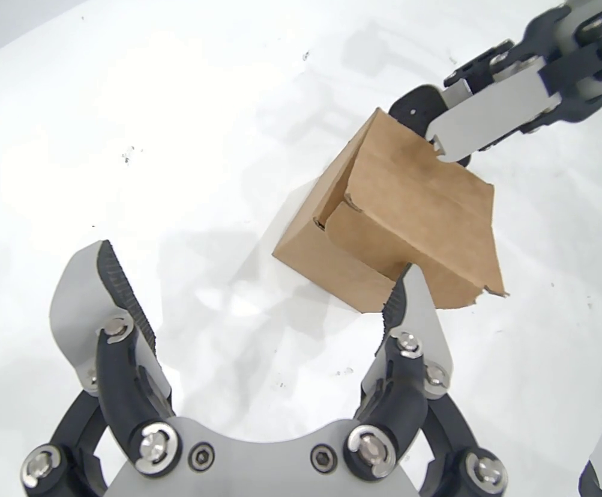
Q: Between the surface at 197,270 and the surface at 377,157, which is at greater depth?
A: the surface at 197,270
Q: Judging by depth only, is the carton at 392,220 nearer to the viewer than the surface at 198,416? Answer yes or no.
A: yes
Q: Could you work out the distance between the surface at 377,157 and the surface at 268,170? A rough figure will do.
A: 103mm
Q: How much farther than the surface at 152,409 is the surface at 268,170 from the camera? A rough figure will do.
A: 160mm
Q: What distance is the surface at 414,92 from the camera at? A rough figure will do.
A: 188mm
